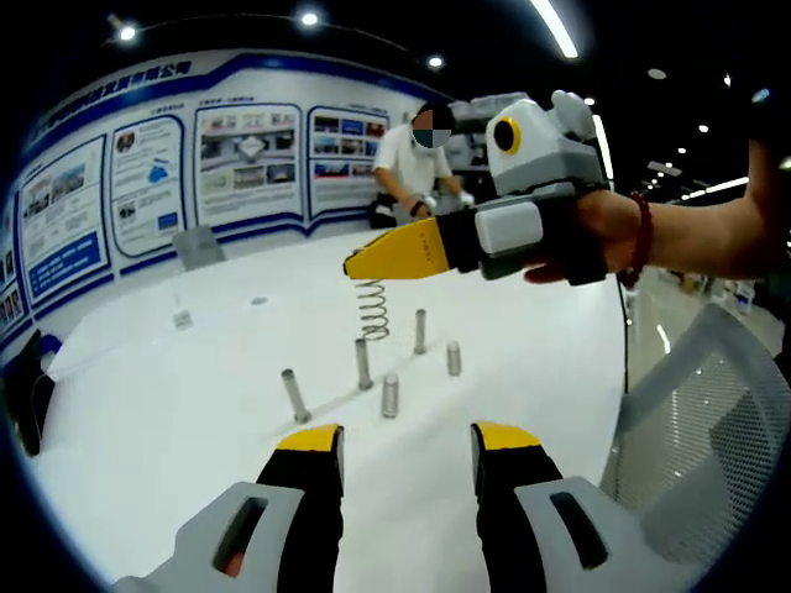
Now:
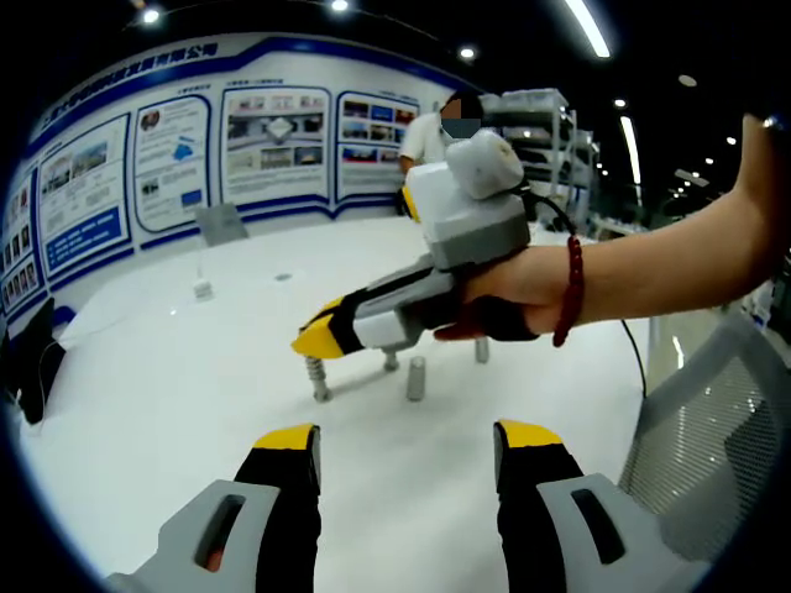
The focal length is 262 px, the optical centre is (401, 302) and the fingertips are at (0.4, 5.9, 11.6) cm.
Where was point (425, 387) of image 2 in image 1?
[399, 404]
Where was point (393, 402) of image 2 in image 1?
[370, 419]
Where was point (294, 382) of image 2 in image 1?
[276, 405]
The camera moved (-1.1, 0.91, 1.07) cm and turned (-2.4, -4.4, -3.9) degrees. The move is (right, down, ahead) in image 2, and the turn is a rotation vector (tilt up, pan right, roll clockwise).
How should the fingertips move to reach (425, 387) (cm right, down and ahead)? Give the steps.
In image 1: (399, 404)
Lens distortion: too large to triangulate
Depth by eye ≈ 24.5 cm
Right of the camera ≈ 2.3 cm
Down from the camera ≈ 8.3 cm
From the fingertips = (right, down, depth) − fingertips = (2.3, 8.3, 24.5) − (0.4, 5.9, 11.6) = (1.9, 2.4, 12.9) cm
Between the fingers? no
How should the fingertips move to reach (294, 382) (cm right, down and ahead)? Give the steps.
In image 1: (276, 405)
Lens distortion: too large to triangulate
Depth by eye ≈ 24.2 cm
Right of the camera ≈ -10.9 cm
Down from the camera ≈ 8.1 cm
From the fingertips = (right, down, depth) − fingertips = (-10.9, 8.1, 24.2) − (0.4, 5.9, 11.6) = (-11.3, 2.2, 12.6) cm
Between the fingers? no
